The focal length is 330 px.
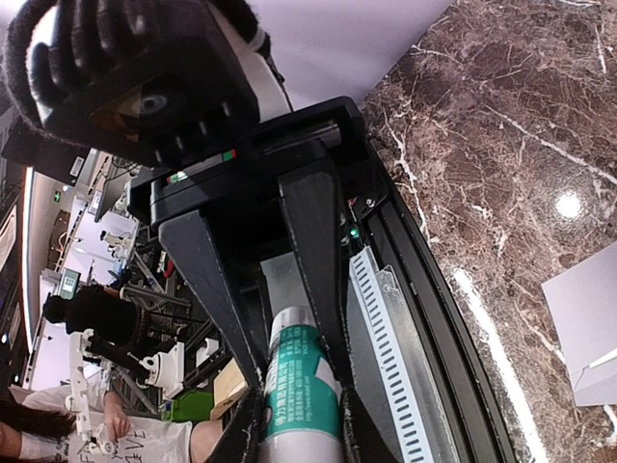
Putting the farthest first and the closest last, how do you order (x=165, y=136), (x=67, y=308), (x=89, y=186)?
(x=89, y=186) > (x=67, y=308) > (x=165, y=136)

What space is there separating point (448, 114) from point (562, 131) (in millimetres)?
182

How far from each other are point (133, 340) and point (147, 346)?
254mm

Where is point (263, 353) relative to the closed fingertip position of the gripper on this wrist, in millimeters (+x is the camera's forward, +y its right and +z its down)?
(14, -13, -10)

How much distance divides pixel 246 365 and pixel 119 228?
413.0 centimetres

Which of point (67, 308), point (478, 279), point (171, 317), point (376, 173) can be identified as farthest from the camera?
point (171, 317)

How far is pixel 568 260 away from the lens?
244 millimetres

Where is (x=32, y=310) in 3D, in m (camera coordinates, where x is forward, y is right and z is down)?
(3.905, -4.181, 1.216)

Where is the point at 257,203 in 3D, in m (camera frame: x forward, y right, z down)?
(0.125, -0.016, -0.011)

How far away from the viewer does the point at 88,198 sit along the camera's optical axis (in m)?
3.606

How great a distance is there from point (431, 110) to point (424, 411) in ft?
1.379

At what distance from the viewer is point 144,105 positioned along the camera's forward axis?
0.178ft

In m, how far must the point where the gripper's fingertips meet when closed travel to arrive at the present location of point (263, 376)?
0.016

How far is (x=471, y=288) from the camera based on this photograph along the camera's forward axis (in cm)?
32.7

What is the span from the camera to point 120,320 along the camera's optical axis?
2.238 m

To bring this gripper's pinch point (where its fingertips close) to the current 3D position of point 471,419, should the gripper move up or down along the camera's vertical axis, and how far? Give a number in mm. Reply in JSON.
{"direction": "down", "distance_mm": 138}

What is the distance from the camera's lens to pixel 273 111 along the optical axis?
0.427ft

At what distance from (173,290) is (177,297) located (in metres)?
0.215

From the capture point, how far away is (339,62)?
0.599 meters

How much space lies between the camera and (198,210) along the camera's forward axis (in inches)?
4.40

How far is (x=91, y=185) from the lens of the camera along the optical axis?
3.898 meters

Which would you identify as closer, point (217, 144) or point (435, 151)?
point (217, 144)

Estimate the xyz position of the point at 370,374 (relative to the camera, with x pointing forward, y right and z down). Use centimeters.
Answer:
(39.5, 9.2, 18.4)

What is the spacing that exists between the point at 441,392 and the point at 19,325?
18.882 ft

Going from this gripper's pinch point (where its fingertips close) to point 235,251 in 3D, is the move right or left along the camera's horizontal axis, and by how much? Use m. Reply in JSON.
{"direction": "left", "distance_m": 0.027}

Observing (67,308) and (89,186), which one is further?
(89,186)

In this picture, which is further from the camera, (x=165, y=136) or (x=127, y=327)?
(x=127, y=327)
